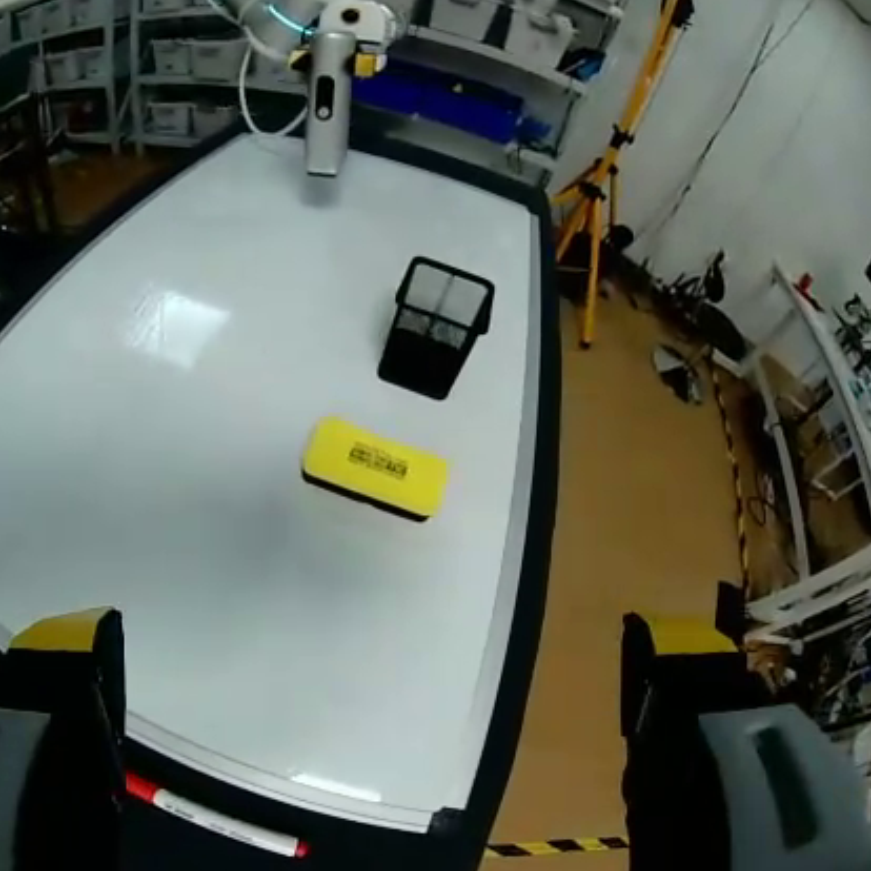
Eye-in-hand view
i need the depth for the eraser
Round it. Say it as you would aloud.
Thirty-four centimetres.
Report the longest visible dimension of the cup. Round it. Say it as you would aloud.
Twelve centimetres.
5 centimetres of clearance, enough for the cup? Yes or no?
No.
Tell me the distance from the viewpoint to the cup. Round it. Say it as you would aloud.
Thirty-five centimetres.
